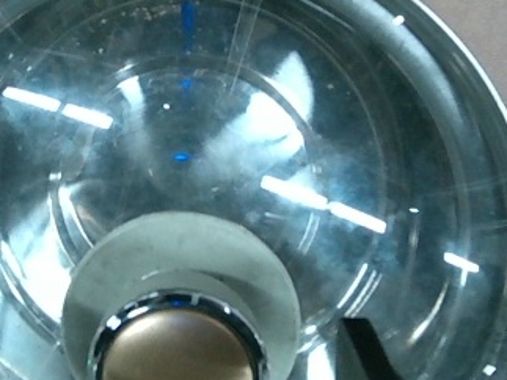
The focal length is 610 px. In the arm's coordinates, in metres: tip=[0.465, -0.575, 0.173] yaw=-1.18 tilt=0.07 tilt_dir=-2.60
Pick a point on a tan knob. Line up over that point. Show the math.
Tan knob: at (176, 376)
Where the gripper would land: (163, 349)
Error right in the image: about 0.004 m
Error up in the image: about 0.004 m
Image right, in the arm's axes = (cos(yaw), sin(yaw)) = (cos(-1.18), sin(-1.18)) = (0.381, -0.925)
Image up, in the arm's axes = (-sin(yaw), cos(yaw)) = (0.925, 0.381)
Move = error right * image right + error up * image up = 0.004 * (0.381, -0.925) + 0.004 * (0.925, 0.381) = (0.005, -0.002) m
Goal = tip + move = (0.465, -0.575) + (0.005, -0.002) = (0.470, -0.577) m
Distance to move = sqrt(0.005^2 + (-0.002)^2) = 0.005 m
Lined up before the move (within 0.02 m)? 0.005 < 0.02, so yes
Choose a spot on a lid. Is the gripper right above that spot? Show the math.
Lid: at (173, 62)
Where the gripper would land: (163, 349)
Error right in the image: about 0.001 m
Error up in the image: about 0.070 m
Image right, in the arm's axes = (cos(yaw), sin(yaw)) = (cos(-1.18), sin(-1.18)) = (0.381, -0.925)
Image up, in the arm's axes = (-sin(yaw), cos(yaw)) = (0.925, 0.381)
Move = error right * image right + error up * image up = 0.001 * (0.381, -0.925) + 0.070 * (0.925, 0.381) = (0.065, 0.026) m
Goal = tip + move = (0.465, -0.575) + (0.065, 0.026) = (0.530, -0.549) m
Distance to move = sqrt(0.065^2 + 0.026^2) = 0.070 m
Lined up (within 0.02 m)? 0.070 >= 0.02, so no
